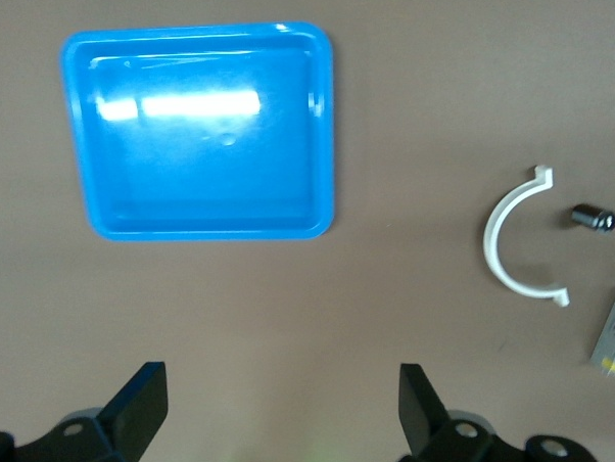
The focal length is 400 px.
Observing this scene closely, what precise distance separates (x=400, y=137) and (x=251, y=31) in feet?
0.736

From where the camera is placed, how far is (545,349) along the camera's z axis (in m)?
0.588

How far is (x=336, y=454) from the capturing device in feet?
2.145

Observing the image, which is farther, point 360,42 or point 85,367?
point 85,367

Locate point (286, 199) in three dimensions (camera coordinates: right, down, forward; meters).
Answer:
(-0.029, -0.042, 0.543)

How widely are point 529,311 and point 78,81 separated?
0.688m

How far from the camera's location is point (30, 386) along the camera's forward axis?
25.29 inches

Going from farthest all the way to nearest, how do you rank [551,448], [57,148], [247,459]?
[247,459]
[57,148]
[551,448]

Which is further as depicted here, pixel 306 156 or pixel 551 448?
pixel 306 156

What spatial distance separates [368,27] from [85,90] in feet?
1.202

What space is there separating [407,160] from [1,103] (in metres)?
0.546

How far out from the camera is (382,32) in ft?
1.593

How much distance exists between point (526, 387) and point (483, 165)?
358 millimetres

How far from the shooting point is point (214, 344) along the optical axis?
608mm

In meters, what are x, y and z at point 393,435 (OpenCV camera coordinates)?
(0.141, 0.335, 0.639)

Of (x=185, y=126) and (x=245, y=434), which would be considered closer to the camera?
(x=185, y=126)

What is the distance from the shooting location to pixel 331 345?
60.1cm

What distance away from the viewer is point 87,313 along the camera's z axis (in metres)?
0.603

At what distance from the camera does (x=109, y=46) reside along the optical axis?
48.3 cm

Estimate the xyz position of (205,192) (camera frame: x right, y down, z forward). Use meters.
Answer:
(-0.140, -0.053, 0.546)

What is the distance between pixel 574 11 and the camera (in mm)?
471

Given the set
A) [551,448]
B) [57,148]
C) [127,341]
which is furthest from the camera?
[127,341]

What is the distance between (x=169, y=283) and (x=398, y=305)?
34.0 centimetres
